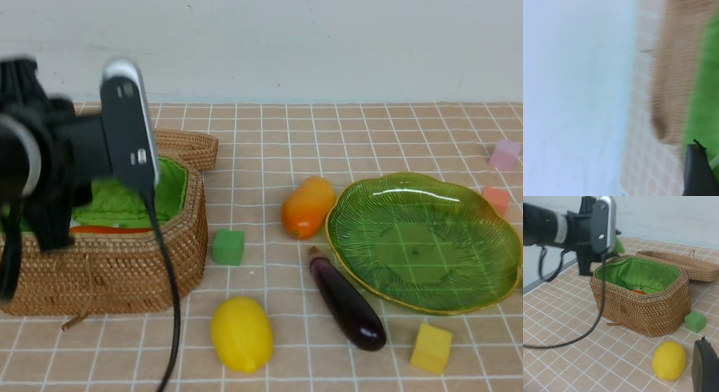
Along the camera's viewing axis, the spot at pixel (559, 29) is 541 mm out.
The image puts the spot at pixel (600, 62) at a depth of 606 mm.
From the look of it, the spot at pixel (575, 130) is 637 mm from the camera.
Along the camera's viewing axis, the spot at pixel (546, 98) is 575 mm out.
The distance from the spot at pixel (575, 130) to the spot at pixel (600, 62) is 182 mm.
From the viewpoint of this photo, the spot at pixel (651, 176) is 610 mm away.
